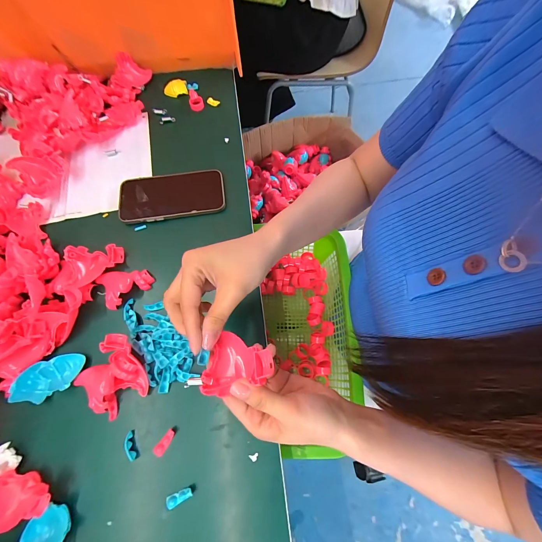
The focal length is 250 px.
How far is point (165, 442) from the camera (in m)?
0.278
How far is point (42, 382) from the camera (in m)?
0.292
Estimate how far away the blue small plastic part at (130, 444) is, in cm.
28.3
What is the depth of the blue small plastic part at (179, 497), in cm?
26.5
